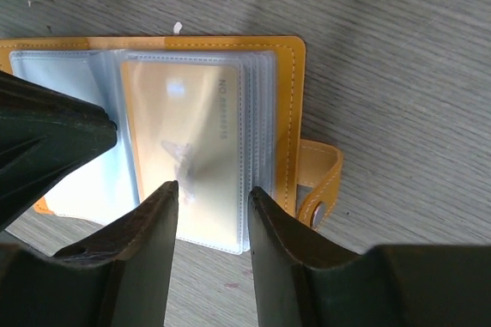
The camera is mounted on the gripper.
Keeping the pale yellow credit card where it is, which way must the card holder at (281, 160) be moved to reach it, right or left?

left

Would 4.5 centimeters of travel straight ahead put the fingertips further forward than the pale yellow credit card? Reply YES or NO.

YES

